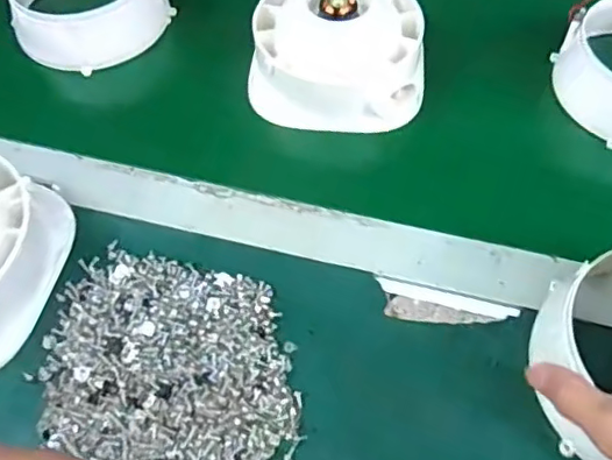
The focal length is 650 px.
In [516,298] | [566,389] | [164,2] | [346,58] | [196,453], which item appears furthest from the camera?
[164,2]

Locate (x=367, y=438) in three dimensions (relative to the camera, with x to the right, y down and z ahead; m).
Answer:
(0.033, 0.110, 0.360)

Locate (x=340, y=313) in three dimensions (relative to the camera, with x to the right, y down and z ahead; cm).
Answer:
(2.1, 4.9, 39.9)

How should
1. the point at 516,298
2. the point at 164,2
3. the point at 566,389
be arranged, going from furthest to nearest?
the point at 164,2 → the point at 516,298 → the point at 566,389

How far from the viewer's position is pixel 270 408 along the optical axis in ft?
1.207

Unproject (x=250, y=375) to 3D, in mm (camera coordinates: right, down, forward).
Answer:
(-30, 80, 376)

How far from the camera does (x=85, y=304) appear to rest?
404 mm

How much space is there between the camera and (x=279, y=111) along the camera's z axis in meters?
0.487

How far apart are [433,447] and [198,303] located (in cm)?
15.6

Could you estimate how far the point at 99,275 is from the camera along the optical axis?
416 millimetres

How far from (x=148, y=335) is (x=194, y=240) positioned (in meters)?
0.068

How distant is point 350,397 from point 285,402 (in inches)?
1.42

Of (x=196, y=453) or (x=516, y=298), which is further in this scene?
(x=516, y=298)

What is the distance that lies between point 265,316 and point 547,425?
0.168 m

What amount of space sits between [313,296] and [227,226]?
0.075 m

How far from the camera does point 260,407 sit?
0.368 metres

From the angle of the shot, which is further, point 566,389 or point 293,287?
point 293,287

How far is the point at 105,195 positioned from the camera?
0.453m

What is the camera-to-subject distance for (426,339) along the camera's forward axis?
382 mm

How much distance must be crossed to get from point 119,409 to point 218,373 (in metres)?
0.055

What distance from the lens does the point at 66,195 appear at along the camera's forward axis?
0.452 meters

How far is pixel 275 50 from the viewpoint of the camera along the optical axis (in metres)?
0.479

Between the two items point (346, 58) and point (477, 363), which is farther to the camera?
point (346, 58)
